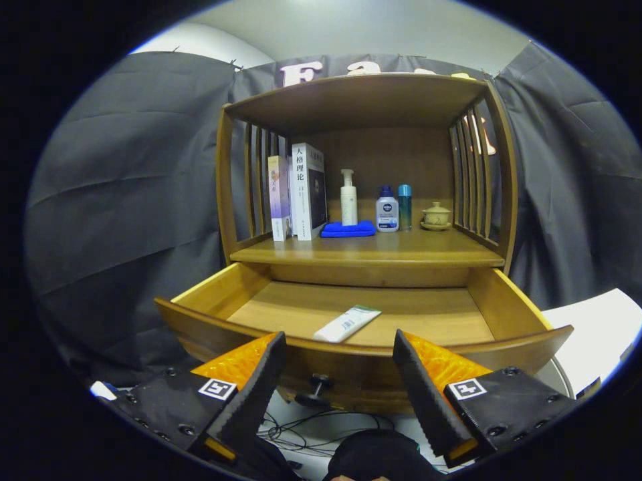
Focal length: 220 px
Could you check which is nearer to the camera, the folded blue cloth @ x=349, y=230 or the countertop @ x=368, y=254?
the countertop
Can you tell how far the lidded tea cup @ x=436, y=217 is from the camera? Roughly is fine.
52 cm
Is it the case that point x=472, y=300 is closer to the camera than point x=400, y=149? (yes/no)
yes
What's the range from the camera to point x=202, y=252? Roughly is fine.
90 cm
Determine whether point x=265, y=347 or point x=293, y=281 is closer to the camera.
point x=265, y=347
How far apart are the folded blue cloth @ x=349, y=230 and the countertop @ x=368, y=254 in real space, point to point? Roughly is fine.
18 cm
